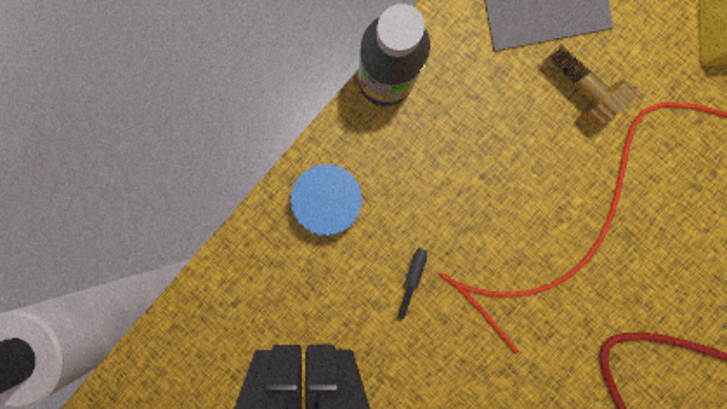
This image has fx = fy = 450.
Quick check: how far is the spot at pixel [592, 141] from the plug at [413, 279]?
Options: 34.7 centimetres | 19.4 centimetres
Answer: 19.4 centimetres
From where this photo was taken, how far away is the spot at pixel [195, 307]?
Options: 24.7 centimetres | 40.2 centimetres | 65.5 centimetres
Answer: 40.2 centimetres
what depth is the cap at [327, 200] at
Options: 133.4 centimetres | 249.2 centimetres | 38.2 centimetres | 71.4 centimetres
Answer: 38.2 centimetres
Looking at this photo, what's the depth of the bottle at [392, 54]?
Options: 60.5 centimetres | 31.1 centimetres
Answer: 31.1 centimetres
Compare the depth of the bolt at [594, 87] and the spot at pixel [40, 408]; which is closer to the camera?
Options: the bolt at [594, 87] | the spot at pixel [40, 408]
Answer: the bolt at [594, 87]
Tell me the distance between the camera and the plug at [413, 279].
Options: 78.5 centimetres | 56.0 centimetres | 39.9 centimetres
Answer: 39.9 centimetres
